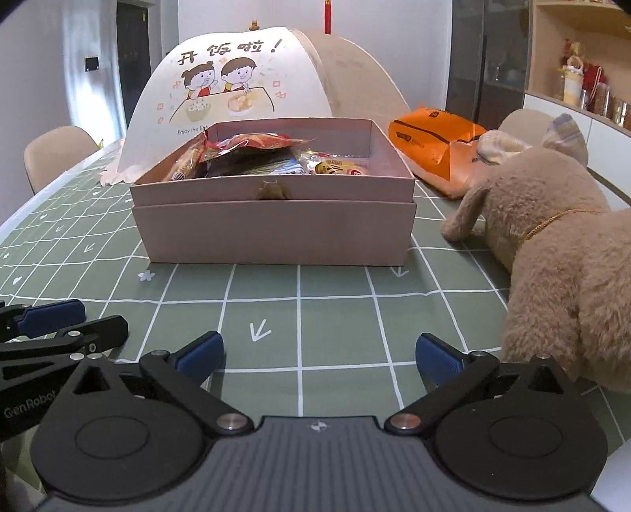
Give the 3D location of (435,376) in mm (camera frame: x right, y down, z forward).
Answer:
(48, 46, 108)

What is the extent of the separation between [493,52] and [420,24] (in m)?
0.626

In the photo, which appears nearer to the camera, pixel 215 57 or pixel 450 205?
pixel 450 205

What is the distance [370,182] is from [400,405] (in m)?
0.126

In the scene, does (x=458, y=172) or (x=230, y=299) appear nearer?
(x=230, y=299)

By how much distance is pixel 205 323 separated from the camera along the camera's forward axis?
16.6cm

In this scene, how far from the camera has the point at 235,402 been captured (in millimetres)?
127

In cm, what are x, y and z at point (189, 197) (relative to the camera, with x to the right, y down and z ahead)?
(-8.6, -4.5, 17.8)

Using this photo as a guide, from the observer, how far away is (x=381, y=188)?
17.4cm

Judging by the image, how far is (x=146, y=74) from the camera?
276.2 cm

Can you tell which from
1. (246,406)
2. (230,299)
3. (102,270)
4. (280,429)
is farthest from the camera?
(102,270)

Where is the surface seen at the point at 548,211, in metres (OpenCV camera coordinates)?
(0.138, -0.032, 0.135)

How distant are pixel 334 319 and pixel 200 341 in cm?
8.1

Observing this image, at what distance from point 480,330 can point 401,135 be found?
303 mm

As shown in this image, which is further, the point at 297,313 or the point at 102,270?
the point at 102,270

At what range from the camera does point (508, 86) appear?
1.032 metres

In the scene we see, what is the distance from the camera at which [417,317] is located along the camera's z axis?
0.170 meters

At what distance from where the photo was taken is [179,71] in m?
0.368

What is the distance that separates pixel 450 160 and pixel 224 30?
1.951 metres

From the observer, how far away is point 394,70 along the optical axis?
161.0cm

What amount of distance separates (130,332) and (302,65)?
16.44 inches

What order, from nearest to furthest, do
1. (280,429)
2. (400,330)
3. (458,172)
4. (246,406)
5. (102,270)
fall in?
(280,429), (246,406), (400,330), (102,270), (458,172)

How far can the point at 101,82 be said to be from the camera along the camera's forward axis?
189.7 centimetres
